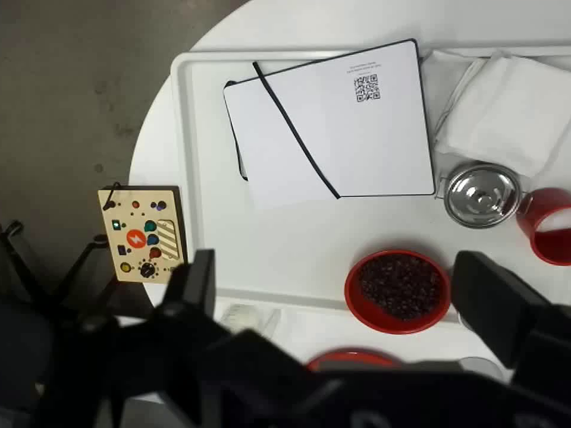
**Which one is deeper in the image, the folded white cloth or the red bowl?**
The red bowl.

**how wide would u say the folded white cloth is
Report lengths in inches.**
5.9 inches.

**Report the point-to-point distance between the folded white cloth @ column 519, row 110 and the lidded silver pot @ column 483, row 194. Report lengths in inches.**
5.0 inches.

